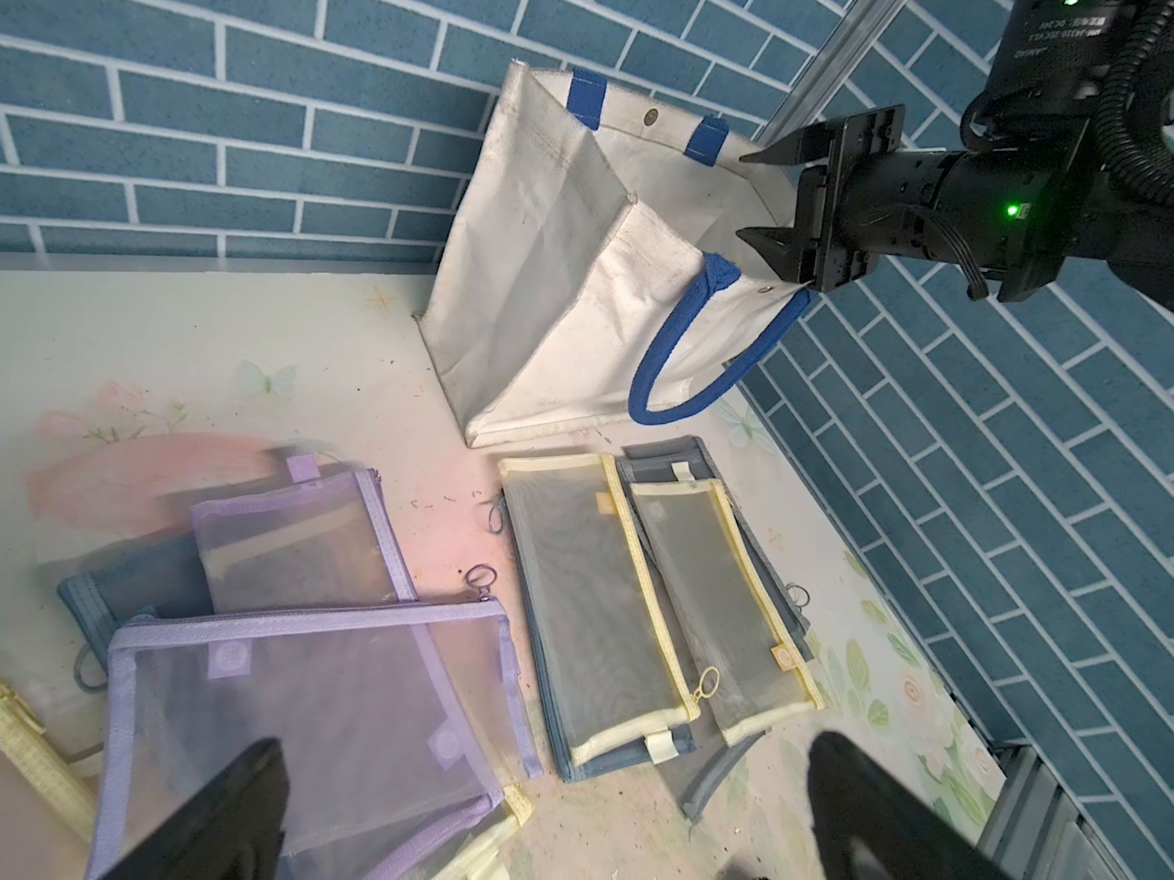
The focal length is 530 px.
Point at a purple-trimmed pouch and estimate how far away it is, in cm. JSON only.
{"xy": [383, 694], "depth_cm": 32.9}
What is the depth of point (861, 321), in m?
0.687
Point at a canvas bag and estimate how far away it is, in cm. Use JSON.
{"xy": [603, 288], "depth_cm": 37.6}
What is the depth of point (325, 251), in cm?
53.7
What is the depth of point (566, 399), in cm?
48.9
